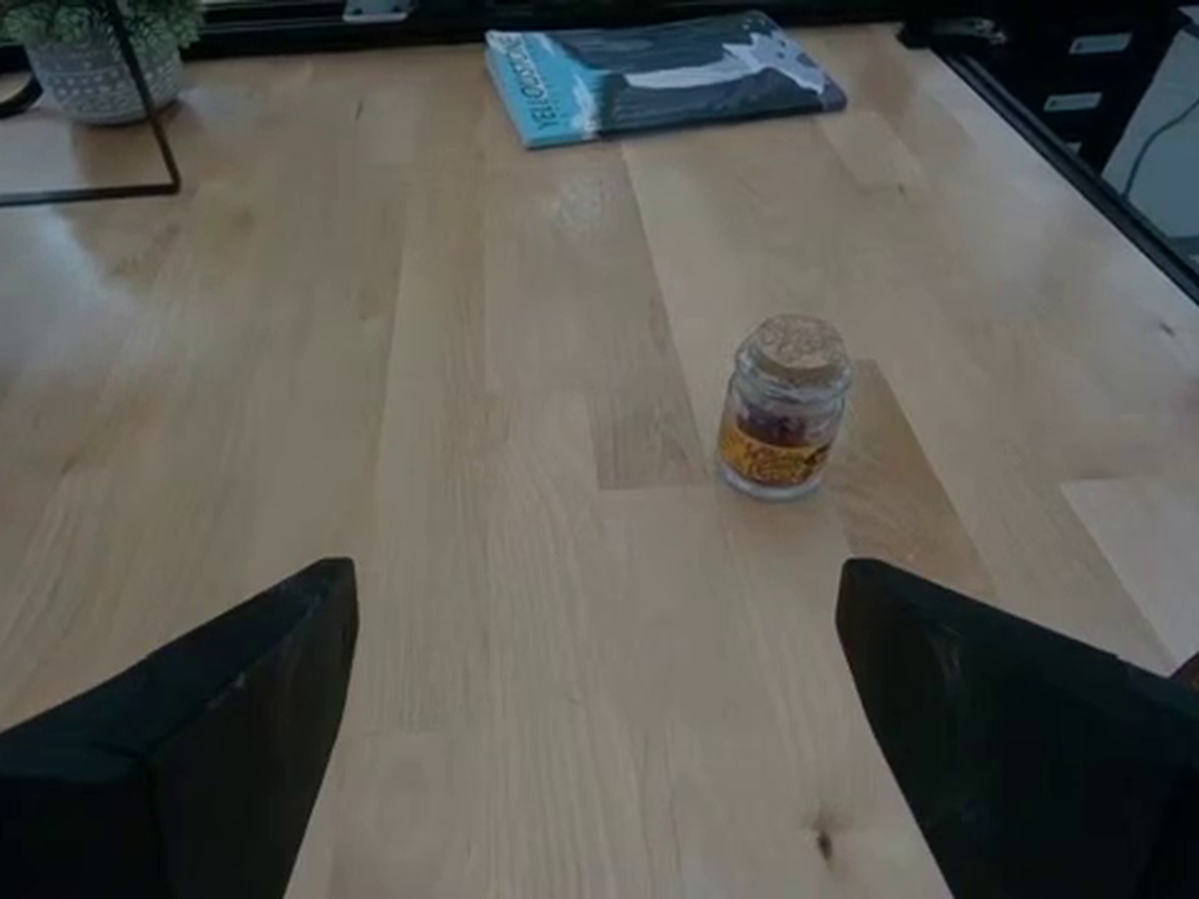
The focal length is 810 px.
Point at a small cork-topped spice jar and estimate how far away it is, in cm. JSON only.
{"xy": [790, 363], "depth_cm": 26.4}
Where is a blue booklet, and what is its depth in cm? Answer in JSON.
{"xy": [590, 83], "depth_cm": 54.2}
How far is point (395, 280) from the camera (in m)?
0.403
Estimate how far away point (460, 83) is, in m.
0.569
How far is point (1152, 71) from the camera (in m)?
0.638
